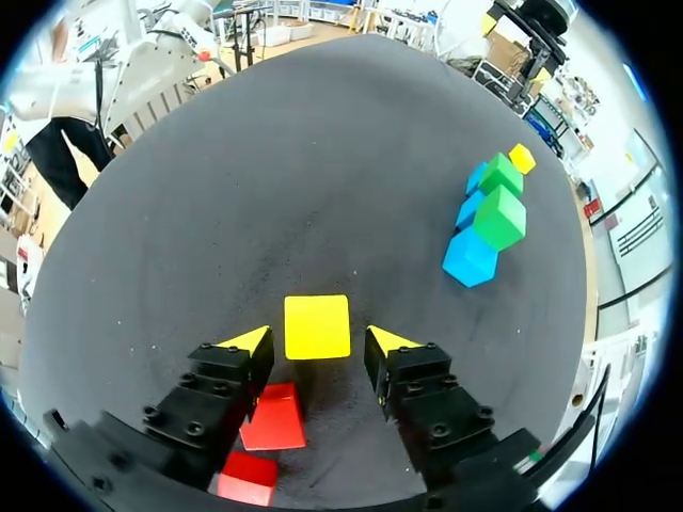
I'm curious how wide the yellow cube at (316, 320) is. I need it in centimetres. 2.9 cm.
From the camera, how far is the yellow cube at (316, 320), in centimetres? 10.0 cm.
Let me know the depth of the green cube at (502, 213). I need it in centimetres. 10.7 cm.
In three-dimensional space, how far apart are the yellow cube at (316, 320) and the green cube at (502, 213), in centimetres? 12.5 cm.
